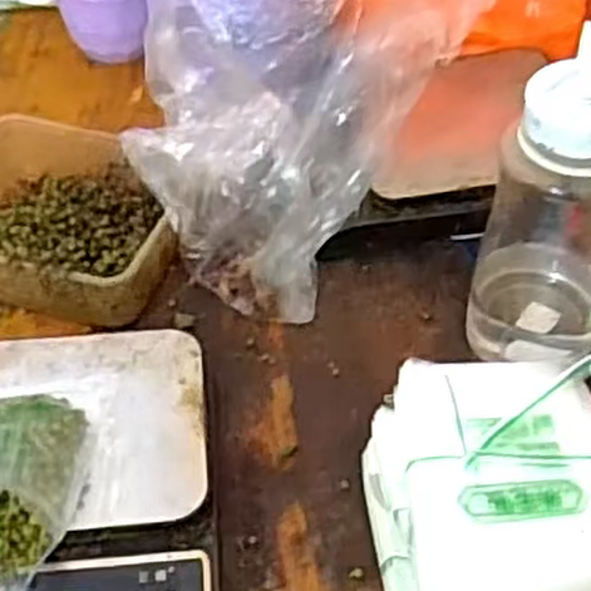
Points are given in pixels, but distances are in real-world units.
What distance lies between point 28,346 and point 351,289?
0.771 ft

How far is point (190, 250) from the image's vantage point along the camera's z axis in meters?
0.652

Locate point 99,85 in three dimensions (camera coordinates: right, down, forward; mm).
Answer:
(-176, -187, 865)

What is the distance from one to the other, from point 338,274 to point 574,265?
18.2cm

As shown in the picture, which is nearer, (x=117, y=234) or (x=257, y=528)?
(x=257, y=528)

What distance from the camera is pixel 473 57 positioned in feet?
2.380

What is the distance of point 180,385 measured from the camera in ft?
1.814

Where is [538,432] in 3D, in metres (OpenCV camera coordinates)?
(0.137, 0.077, 0.491)

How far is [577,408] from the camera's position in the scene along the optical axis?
0.501 m

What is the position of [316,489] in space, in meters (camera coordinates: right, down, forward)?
(0.014, 0.124, 0.558)

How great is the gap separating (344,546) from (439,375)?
0.119 metres

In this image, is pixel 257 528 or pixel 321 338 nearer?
pixel 257 528

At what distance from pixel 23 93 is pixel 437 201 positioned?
1.345 ft

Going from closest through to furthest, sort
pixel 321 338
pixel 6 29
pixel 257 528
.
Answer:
pixel 257 528, pixel 321 338, pixel 6 29

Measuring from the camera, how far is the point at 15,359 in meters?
0.574

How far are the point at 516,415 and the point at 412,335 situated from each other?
0.160 metres

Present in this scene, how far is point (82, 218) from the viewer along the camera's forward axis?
67.0cm

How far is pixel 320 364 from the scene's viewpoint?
0.627 m

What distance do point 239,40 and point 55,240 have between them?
0.211m

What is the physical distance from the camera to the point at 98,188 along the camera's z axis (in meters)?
0.713

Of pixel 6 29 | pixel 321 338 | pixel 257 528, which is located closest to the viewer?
pixel 257 528

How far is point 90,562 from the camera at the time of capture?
1.607 feet

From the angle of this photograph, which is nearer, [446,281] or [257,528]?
[257,528]
